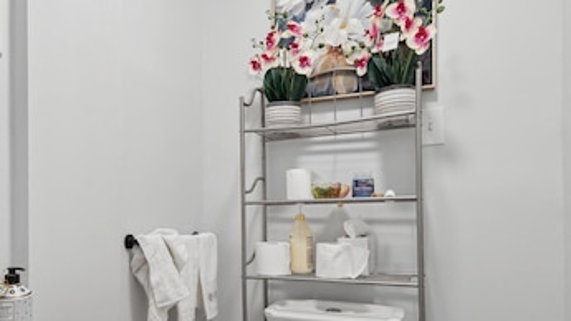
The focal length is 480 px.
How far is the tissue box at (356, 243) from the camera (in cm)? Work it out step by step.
Edge pixels: (343, 236), (371, 274)
Actual span ≈ 16.1 cm
Span in the image = √((371 - 343)² + (274 - 236)²) = 47 px
Distance = focal length × actual span / span in the image = 480 × 16.1 / 47 = 164.4 cm
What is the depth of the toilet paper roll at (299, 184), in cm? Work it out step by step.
Edge pixels: (299, 167), (299, 200)
Actual span ≈ 11.9 cm
Span in the image = 200 - 167 = 33 px
Distance = focal length × actual span / span in the image = 480 × 11.9 / 33 = 173.1 cm
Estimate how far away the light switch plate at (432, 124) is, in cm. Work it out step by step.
Edge pixels: (432, 102), (434, 145)
Actual span ≈ 15.0 cm
Span in the image = √((434 - 432)² + (145 - 102)²) = 43 px
Distance = focal length × actual span / span in the image = 480 × 15.0 / 43 = 167.4 cm
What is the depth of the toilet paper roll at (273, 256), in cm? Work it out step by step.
Edge pixels: (253, 259), (290, 259)
Actual span ≈ 13.2 cm
Span in the image = 290 - 253 = 37 px
Distance = focal length × actual span / span in the image = 480 × 13.2 / 37 = 171.2 cm
